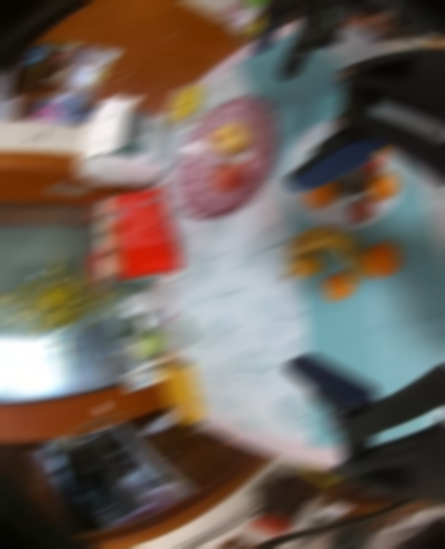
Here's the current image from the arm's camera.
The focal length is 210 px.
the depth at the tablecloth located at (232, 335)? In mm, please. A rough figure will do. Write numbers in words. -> four hundred thirty-eight millimetres
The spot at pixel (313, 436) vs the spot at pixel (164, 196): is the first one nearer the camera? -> yes
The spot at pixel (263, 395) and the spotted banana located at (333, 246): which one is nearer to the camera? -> the spotted banana located at (333, 246)
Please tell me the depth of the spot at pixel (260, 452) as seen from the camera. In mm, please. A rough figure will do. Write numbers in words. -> one thousand nineteen millimetres
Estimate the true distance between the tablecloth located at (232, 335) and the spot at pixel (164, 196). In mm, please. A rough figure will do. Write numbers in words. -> four hundred seventy-eight millimetres
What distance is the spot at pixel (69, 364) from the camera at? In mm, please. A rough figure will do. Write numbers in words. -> four hundred fifty-three millimetres
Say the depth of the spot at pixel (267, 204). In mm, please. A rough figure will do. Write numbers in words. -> three hundred seventy-four millimetres
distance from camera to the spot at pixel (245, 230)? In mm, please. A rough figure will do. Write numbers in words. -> four hundred ten millimetres
